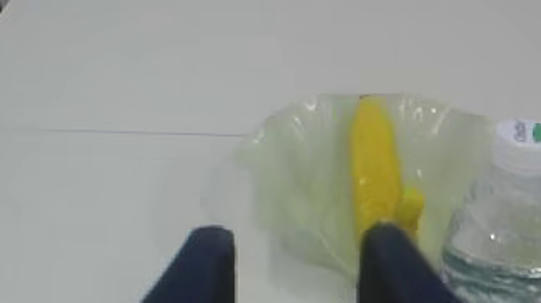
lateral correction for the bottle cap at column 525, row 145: Right.
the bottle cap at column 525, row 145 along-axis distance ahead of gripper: 0.247 m.
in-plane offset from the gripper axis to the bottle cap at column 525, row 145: 0.110 m to the right, 0.099 m down.
